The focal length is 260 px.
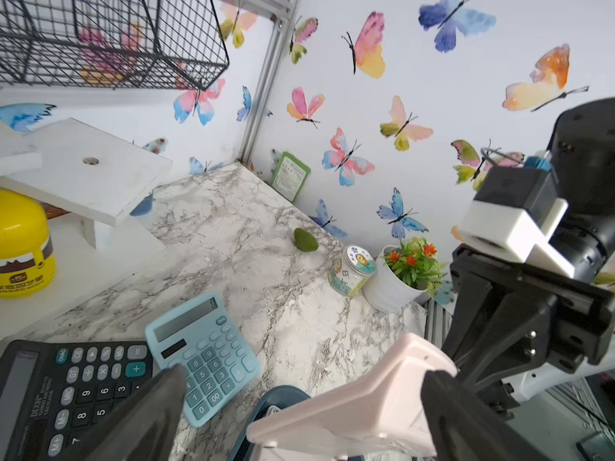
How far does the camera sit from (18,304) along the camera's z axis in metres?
0.316

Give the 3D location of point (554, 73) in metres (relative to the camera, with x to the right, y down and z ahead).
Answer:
(0.468, -0.280, 0.506)

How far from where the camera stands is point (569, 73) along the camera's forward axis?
49.8 cm

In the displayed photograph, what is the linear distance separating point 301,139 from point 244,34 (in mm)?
276

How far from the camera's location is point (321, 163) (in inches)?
30.69

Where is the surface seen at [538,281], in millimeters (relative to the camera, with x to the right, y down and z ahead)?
(156, 32, 178)

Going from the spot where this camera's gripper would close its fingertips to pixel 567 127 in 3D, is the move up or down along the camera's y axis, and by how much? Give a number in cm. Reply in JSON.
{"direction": "up", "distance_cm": 11.8}

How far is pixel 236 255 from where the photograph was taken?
555 millimetres

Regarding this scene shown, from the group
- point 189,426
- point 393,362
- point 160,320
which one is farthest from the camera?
point 160,320

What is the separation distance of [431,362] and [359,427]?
52mm

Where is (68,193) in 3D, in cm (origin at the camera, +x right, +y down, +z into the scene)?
(-27.2, -3.9, 28.8)

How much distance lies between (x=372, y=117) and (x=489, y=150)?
0.275 meters

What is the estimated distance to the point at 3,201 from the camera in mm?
272

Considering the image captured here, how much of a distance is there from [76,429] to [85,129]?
1.177ft

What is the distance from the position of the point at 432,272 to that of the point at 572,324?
17.10 inches

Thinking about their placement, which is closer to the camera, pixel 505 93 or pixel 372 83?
pixel 505 93

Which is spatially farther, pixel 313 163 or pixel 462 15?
pixel 313 163

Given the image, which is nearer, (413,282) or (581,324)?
(581,324)

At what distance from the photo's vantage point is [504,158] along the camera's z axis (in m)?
0.585

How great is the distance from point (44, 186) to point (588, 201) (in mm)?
491

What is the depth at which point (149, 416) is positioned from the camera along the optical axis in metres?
0.077

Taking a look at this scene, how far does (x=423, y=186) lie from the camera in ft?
2.234

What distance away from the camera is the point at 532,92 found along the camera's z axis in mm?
528

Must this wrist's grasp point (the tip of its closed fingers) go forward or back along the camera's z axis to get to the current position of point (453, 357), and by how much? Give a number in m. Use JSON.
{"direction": "forward", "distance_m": 0.086}

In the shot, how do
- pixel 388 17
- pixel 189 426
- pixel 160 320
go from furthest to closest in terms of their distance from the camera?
pixel 388 17
pixel 160 320
pixel 189 426

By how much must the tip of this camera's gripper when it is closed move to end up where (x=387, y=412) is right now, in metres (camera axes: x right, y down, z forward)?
(0.042, 0.035, 0.036)

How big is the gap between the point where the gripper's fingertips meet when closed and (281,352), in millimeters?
389
